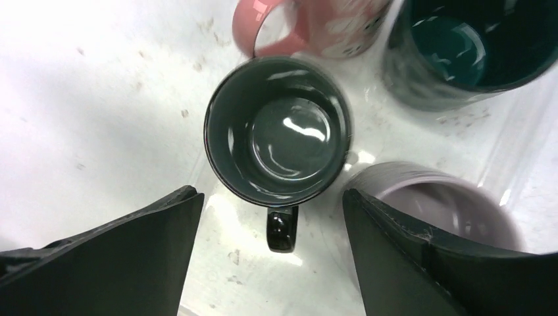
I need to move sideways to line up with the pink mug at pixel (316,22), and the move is 2.9 cm right.
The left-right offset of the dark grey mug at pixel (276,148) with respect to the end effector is 0.3 cm right.
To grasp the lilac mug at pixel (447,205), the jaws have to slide right.
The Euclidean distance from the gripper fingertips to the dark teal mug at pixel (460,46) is 20.0 cm.
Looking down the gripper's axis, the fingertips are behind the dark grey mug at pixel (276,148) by 8.0 cm.
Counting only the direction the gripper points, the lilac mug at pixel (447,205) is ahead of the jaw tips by 3.8 cm.
